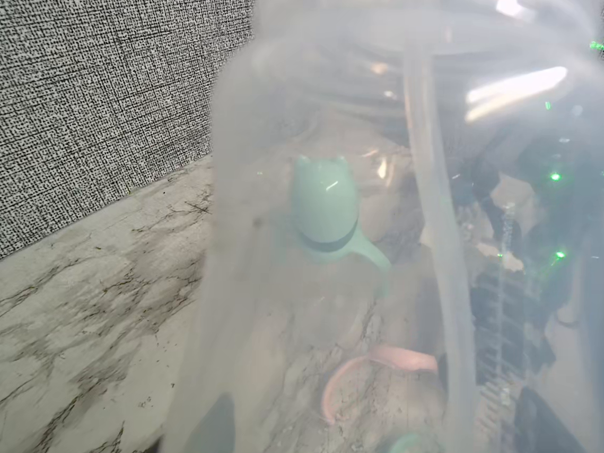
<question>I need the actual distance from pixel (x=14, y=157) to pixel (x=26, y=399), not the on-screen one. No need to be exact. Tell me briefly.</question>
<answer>The distance is about 26 centimeters.</answer>
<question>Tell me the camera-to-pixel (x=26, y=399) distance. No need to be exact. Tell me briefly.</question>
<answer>35 centimeters from the camera.</answer>
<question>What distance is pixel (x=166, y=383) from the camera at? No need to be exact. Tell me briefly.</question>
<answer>35 centimeters.</answer>
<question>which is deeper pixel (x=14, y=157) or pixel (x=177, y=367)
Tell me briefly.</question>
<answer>Pixel (x=14, y=157) lies farther out.</answer>
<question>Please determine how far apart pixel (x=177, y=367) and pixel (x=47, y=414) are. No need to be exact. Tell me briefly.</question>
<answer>Estimated: 10 centimeters.</answer>
